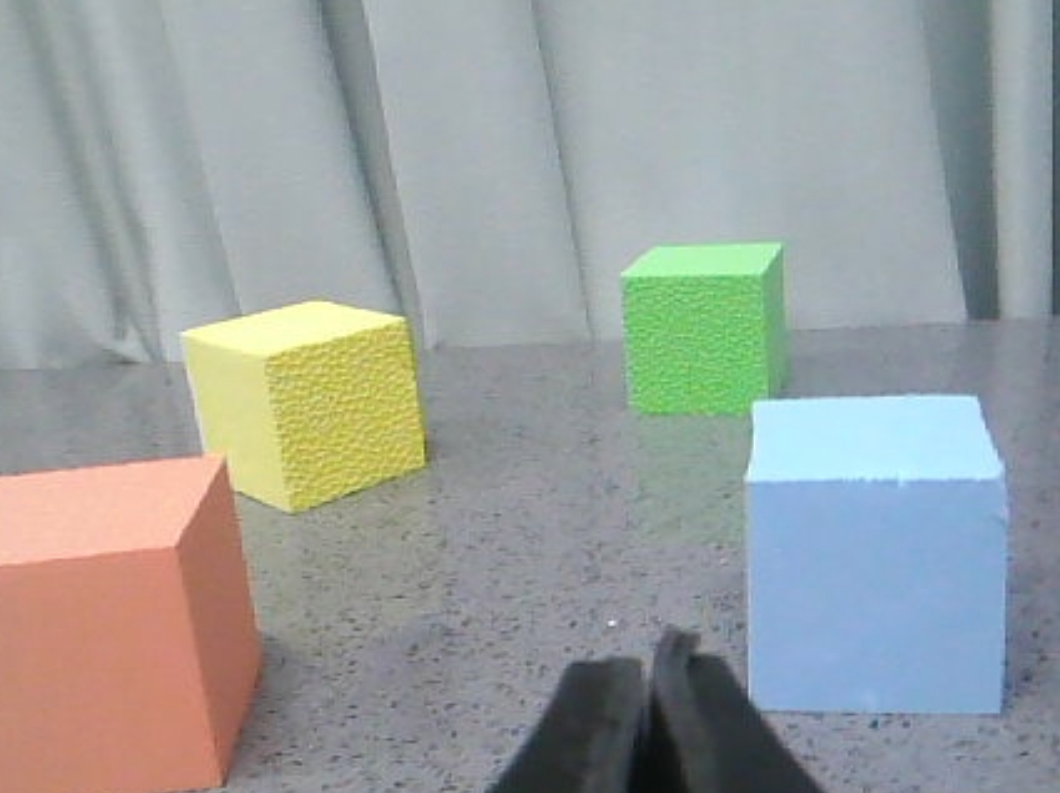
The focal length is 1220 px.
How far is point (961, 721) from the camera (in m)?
0.291
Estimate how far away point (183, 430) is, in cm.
55.3
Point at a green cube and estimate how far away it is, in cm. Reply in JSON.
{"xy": [704, 307], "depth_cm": 50.2}
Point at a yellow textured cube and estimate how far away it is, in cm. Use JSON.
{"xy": [305, 390], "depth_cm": 43.7}
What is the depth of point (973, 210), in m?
0.632
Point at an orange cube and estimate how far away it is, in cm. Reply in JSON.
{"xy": [78, 632], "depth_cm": 26.8}
